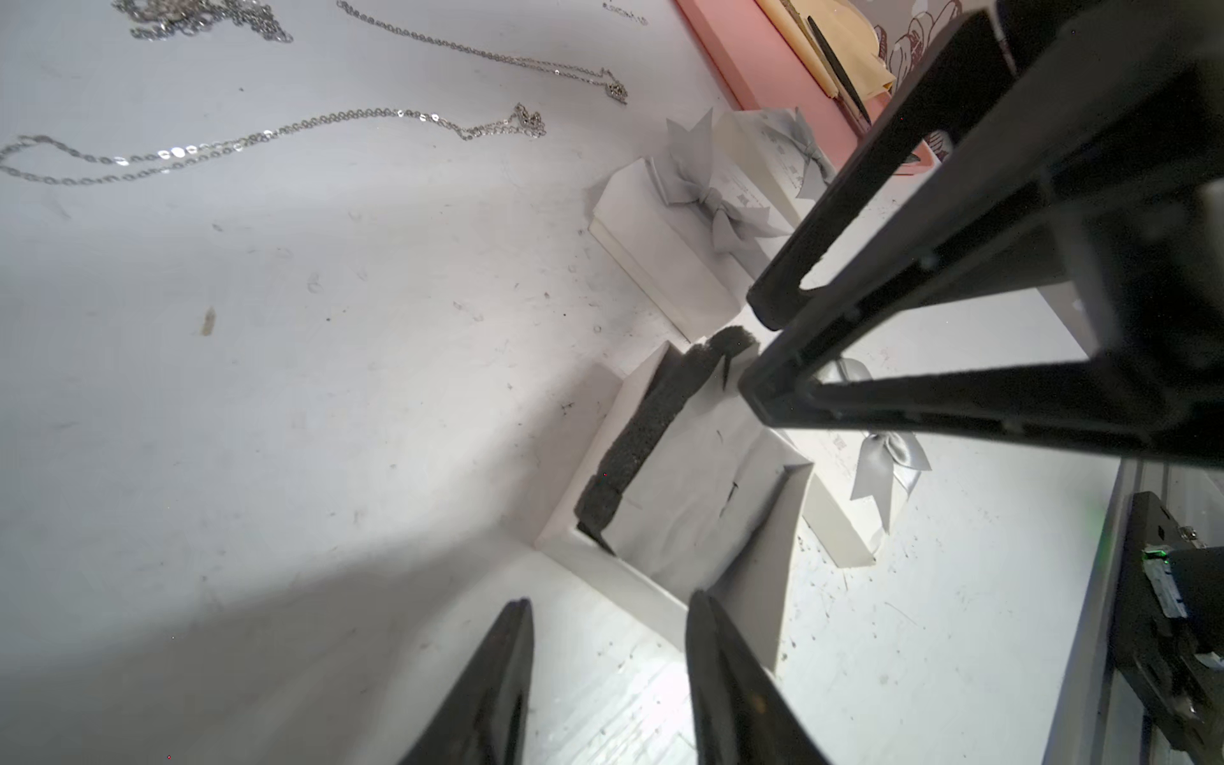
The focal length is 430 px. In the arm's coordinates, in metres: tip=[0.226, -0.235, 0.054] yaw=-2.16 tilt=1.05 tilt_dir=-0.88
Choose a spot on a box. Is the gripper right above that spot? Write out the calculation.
Box: pixel (695, 280)
Going straight down, the gripper lands at: (545, 622)
Offset right in the picture ≈ 0.048 m
Offset up in the picture ≈ 0.120 m
Picture right, in the arm's axes = (cos(yaw), sin(yaw)) = (cos(-2.16), sin(-2.16)) = (-0.556, -0.831)
Picture up, in the arm's axes = (-sin(yaw), cos(yaw)) = (0.831, -0.556)
Move = offset right × picture right + offset up × picture up = 0.048 × (-0.556, -0.831) + 0.120 × (0.831, -0.556) = (0.073, -0.107) m
New position = tip + move = (0.226, -0.235) + (0.073, -0.107) = (0.299, -0.342) m
Length of the move = √(0.073² + (-0.107)²) = 0.130 m
Lined up (within 0.02 m)? 0.130 ≥ 0.02, so no
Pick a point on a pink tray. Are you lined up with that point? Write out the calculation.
Pink tray: pixel (762, 70)
Going straight down, the gripper lands at: (545, 622)
Offset right in the picture ≈ 0.161 m
Offset up in the picture ≈ 0.391 m
Picture right, in the arm's axes = (cos(yaw), sin(yaw)) = (cos(-2.16), sin(-2.16)) = (-0.556, -0.831)
Picture up, in the arm's axes = (-sin(yaw), cos(yaw)) = (0.831, -0.556)
Move = offset right × picture right + offset up × picture up = 0.161 × (-0.556, -0.831) + 0.391 × (0.831, -0.556) = (0.235, -0.351) m
New position = tip + move = (0.226, -0.235) + (0.235, -0.351) = (0.461, -0.586) m
Length of the move = √(0.235² + (-0.351)²) = 0.422 m
Lined up (within 0.02 m)? 0.422 ≥ 0.02, so no
